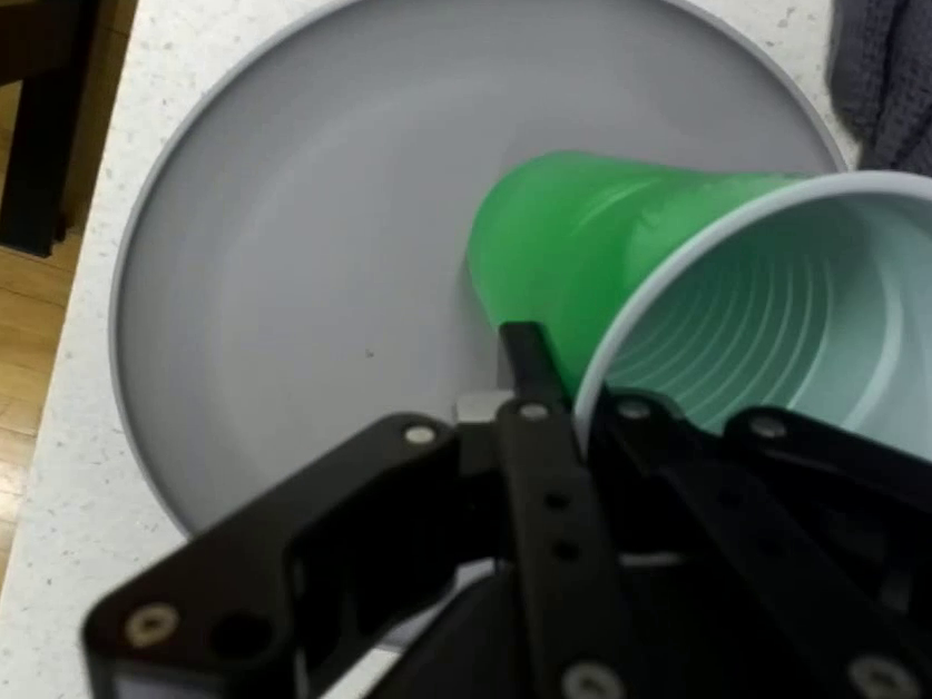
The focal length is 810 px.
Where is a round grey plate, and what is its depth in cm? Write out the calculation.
Pixel: (301, 327)
Opposite edges: (115, 388), (699, 11)
Span in pixels = sqrt((699 - 115)**2 + (388 - 11)**2) = 695 px
True span ~ 22.6 cm
Depth = focal length * true span / span in pixels = 810 * 22.6 / 695 = 26.3 cm
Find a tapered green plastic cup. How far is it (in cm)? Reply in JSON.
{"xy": [831, 296], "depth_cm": 17.7}
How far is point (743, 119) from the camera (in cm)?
26.6
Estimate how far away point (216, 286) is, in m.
0.282
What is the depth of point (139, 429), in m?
0.291
